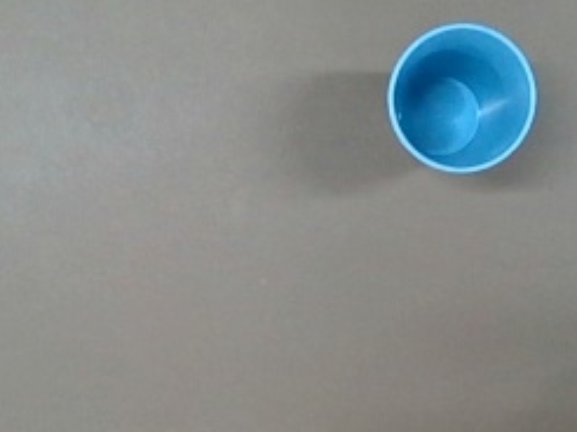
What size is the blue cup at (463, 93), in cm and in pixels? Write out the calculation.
Physical size ≈ 8.9 cm
Edge pixels: (463, 24), (463, 172)
Size in pixels = 172 - 24 = 148 px
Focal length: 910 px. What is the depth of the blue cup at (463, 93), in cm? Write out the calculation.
Distance = focal length * physical size / size in pixels = 910 * 8.9 / 148 = 54.7 cm
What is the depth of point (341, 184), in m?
0.622
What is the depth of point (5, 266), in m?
0.630
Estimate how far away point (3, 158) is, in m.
0.623
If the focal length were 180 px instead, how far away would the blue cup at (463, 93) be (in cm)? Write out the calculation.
Distance = focal length * physical size / size in pixels = 180 * 8.9 / 148 = 10.8 cm
